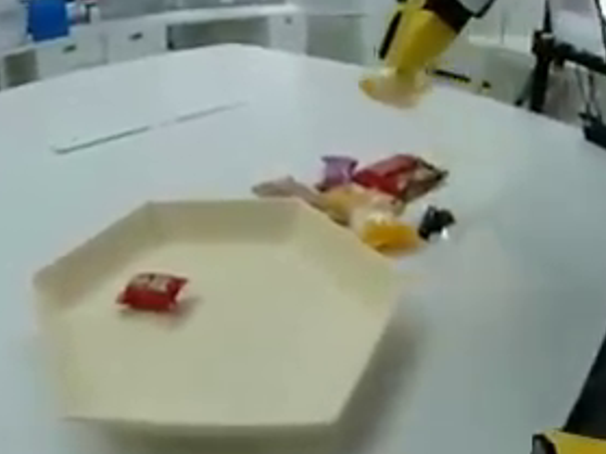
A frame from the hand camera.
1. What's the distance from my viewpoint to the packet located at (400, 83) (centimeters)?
31.8
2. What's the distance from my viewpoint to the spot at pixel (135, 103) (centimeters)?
71.2
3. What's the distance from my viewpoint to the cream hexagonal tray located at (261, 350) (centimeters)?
24.7
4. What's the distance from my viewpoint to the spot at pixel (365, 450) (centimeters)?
19.8
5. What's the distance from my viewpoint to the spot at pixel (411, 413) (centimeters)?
21.8
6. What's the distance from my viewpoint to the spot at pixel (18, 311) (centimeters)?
26.2
